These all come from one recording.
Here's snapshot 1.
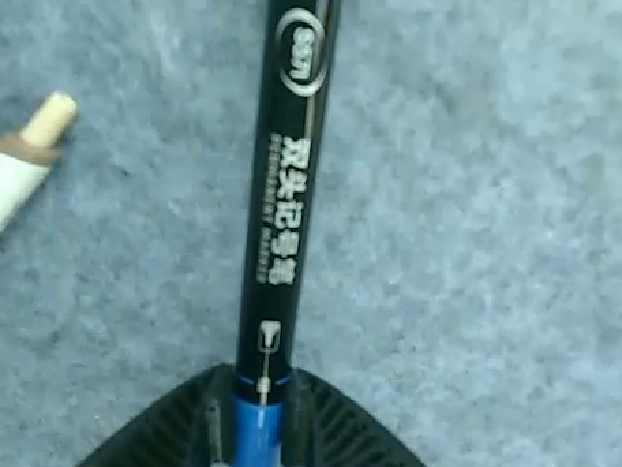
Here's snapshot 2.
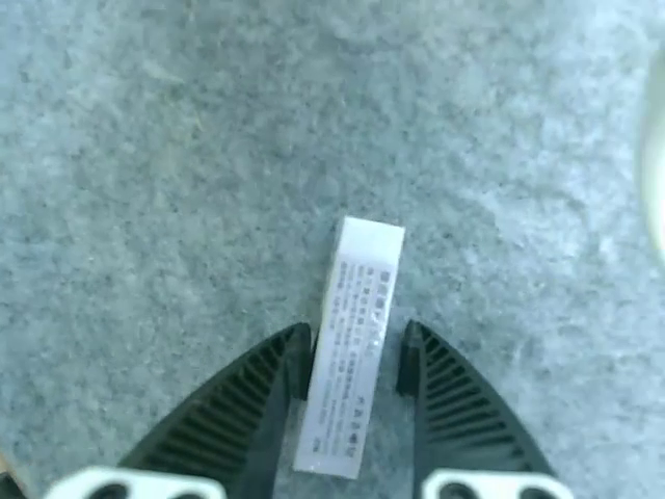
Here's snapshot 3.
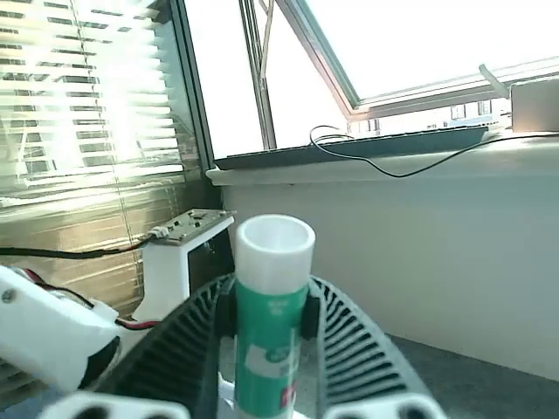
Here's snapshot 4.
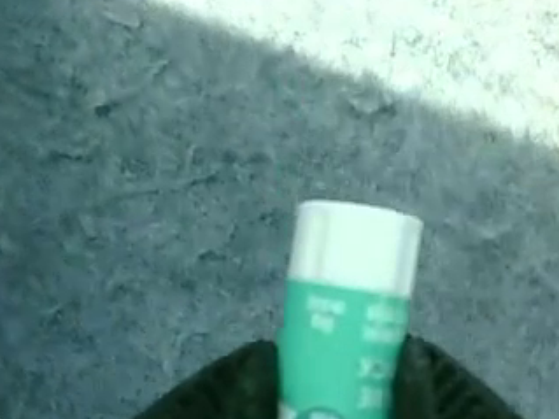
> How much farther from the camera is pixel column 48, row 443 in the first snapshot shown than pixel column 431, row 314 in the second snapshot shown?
2.7 centimeters
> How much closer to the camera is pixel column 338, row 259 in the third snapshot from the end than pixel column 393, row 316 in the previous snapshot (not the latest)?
45.3 centimeters
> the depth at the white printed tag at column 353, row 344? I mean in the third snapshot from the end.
About 11.4 centimeters
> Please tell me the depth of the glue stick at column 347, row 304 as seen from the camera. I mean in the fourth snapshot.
About 12.1 centimeters
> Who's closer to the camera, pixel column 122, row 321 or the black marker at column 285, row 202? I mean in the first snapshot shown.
The black marker at column 285, row 202
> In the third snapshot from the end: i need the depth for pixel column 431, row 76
About 12.8 centimeters
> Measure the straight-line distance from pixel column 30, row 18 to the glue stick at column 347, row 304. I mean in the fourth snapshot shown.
About 16.4 centimeters
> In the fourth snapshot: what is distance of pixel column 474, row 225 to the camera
About 23.5 centimeters
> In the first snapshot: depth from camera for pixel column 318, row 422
About 11.0 centimeters
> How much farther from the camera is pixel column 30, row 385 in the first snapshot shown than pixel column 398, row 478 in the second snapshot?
2.5 centimeters
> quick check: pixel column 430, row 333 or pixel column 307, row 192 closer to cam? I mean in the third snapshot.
Pixel column 430, row 333
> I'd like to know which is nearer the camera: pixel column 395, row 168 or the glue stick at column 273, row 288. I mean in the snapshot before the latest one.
The glue stick at column 273, row 288
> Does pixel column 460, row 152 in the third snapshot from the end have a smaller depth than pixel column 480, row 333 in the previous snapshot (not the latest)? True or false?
True
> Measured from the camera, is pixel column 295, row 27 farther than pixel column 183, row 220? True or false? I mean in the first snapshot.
False
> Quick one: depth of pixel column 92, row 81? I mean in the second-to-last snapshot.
About 65.8 centimeters
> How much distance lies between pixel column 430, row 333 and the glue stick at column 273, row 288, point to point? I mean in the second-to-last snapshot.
About 49.4 centimeters
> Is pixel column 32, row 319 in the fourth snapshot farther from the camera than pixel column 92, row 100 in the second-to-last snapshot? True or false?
False
